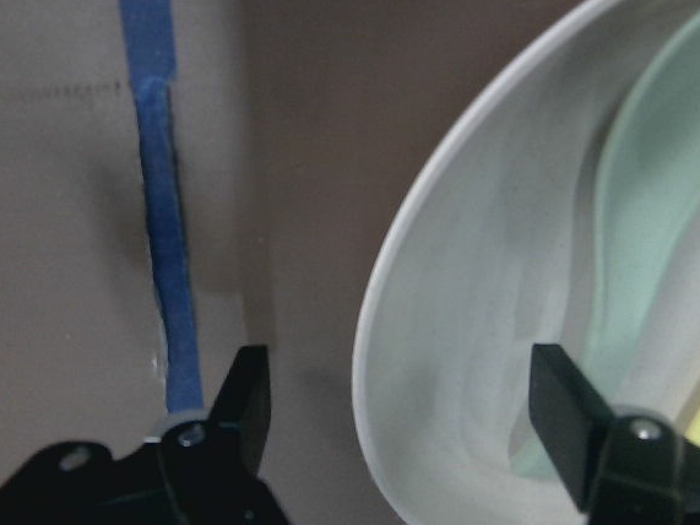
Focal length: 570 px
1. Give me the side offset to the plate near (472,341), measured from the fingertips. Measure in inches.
0.9 in right
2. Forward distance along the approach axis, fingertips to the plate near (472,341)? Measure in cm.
Roughly 1.2 cm
